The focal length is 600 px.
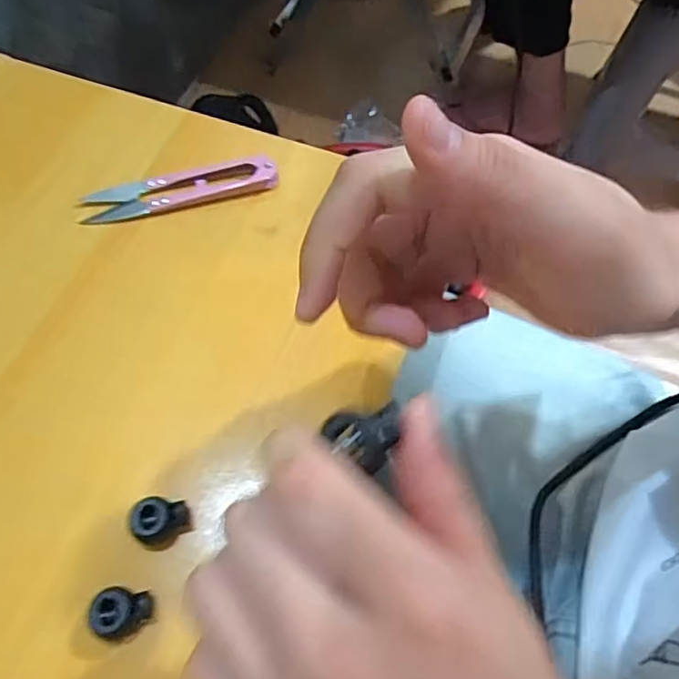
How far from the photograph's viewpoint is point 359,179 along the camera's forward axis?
0.159 m

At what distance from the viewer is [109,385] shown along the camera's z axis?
0.875 feet

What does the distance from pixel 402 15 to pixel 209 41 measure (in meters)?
0.328

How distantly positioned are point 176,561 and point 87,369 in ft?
0.318

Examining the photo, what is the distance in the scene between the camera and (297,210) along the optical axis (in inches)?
12.32

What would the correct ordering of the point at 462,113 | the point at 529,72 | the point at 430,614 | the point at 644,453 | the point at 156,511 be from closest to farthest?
the point at 430,614 < the point at 156,511 < the point at 644,453 < the point at 529,72 < the point at 462,113

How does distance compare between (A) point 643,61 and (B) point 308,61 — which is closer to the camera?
(A) point 643,61

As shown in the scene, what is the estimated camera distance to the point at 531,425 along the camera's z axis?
0.328 meters

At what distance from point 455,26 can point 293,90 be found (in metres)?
0.339

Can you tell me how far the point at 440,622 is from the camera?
0.403ft

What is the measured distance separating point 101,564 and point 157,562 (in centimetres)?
2.2

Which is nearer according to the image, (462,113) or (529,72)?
(529,72)

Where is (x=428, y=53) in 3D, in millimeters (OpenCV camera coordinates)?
(155, -501, 1055)

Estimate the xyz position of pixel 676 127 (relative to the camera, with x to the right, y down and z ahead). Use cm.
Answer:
(60.6, -38.0, 108.6)

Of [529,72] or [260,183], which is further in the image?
[529,72]

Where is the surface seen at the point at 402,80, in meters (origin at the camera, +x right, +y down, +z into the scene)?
(0.115, -0.470, 1.093)

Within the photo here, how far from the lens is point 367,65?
106.9cm

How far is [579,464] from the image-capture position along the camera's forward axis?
1.032 feet

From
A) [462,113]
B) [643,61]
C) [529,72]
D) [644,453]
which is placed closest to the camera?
[644,453]

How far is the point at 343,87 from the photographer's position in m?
1.100

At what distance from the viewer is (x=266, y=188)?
0.317 m

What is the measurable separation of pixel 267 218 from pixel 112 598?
187 millimetres

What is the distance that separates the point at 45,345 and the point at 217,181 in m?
0.119
